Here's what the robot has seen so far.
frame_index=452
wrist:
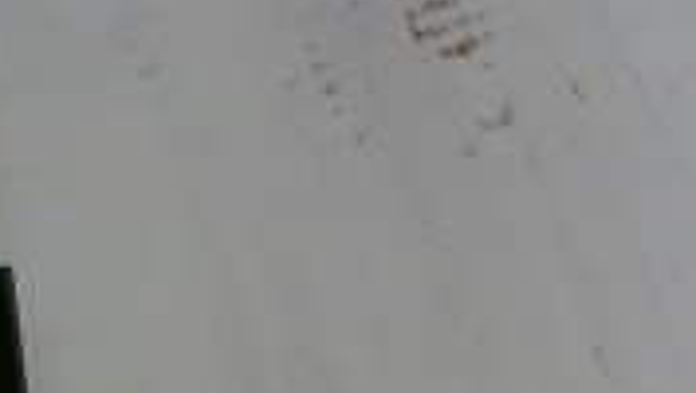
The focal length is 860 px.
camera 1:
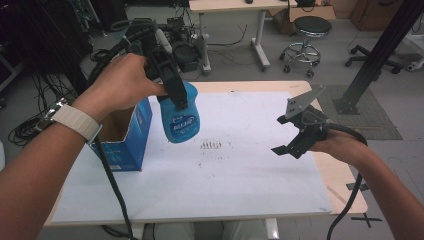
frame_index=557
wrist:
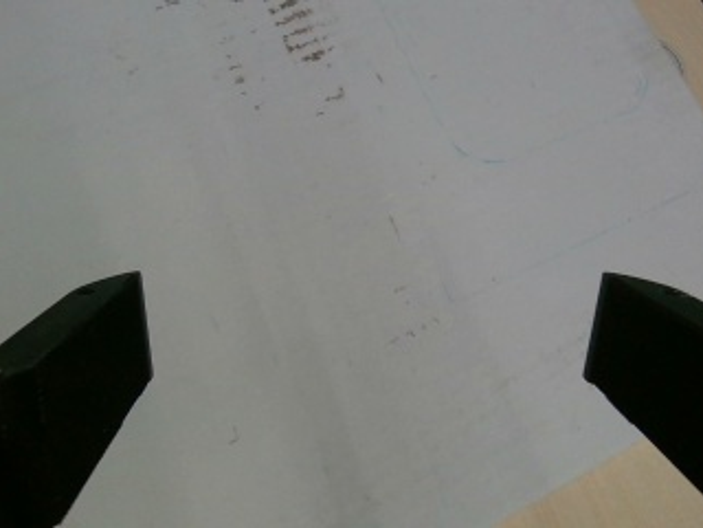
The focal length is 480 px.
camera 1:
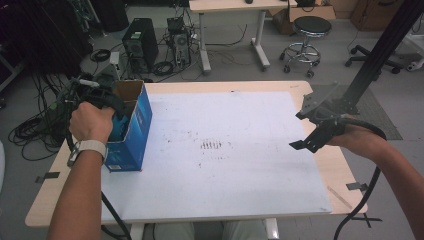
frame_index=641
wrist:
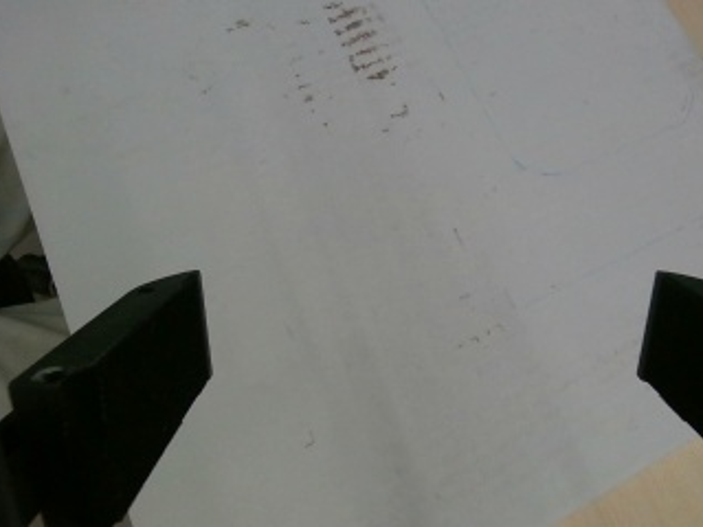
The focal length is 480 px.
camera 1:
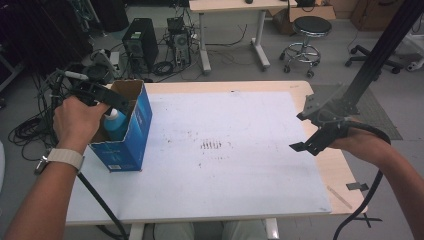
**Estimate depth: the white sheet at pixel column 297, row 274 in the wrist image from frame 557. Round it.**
Estimated at 29cm.

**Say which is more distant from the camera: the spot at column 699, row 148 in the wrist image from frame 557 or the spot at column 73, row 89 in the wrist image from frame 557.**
The spot at column 699, row 148 in the wrist image from frame 557.

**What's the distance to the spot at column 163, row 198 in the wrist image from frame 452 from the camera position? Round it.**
30cm, roughly.

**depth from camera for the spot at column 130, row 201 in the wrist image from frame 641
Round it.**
Around 30cm.

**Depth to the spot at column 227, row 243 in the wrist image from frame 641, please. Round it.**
The depth is 30cm.

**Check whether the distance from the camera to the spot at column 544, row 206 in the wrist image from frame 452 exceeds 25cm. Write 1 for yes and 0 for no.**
1

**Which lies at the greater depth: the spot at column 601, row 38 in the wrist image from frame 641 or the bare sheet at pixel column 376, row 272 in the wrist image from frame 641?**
It would be the spot at column 601, row 38 in the wrist image from frame 641.

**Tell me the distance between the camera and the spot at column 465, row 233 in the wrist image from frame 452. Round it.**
The spot at column 465, row 233 in the wrist image from frame 452 sits about 31cm away.

